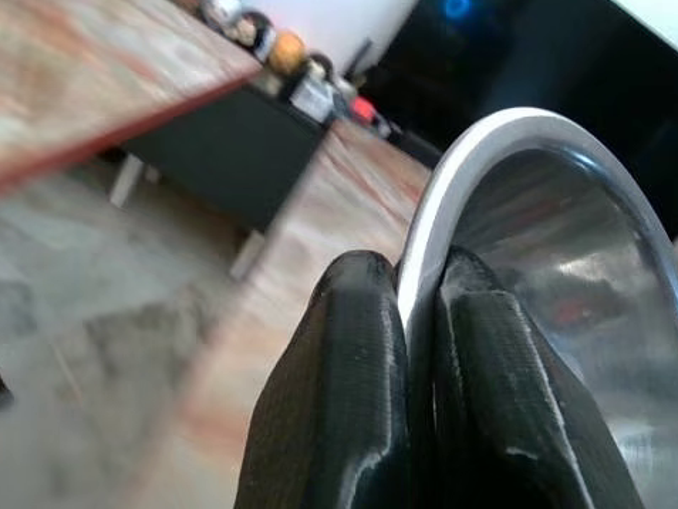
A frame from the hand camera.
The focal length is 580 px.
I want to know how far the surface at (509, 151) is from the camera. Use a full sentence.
From the lens, the surface at (509, 151) is about 11.4 centimeters away.

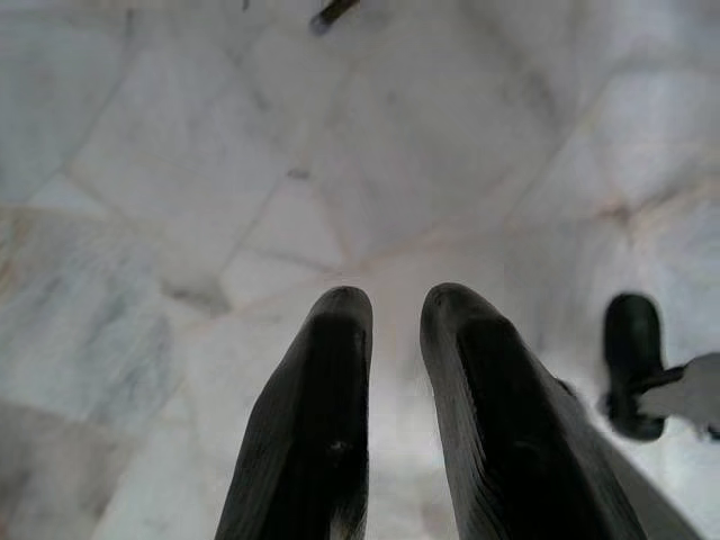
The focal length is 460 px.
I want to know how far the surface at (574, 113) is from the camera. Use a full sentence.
From the lens, the surface at (574, 113) is about 65.5 centimeters away.

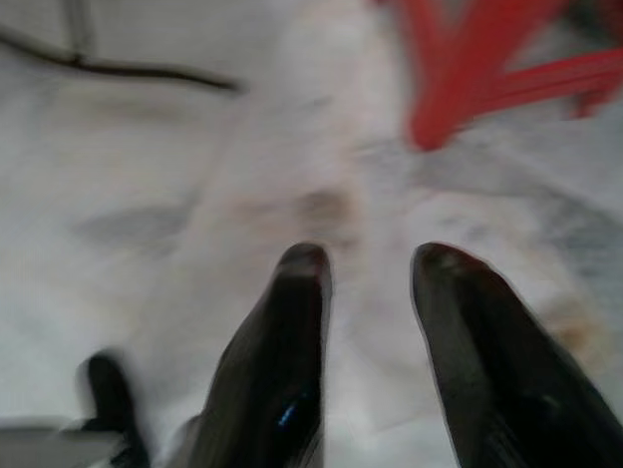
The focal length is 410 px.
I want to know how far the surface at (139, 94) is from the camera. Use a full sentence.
From the lens, the surface at (139, 94) is about 77.5 centimeters away.

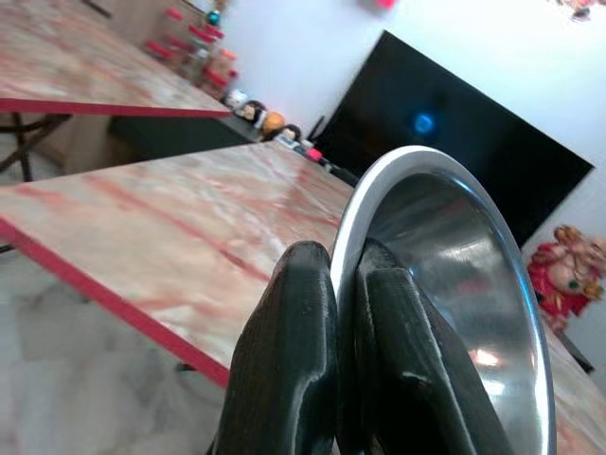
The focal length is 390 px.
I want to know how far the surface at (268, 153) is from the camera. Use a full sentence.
From the lens, the surface at (268, 153) is about 93.1 centimeters away.

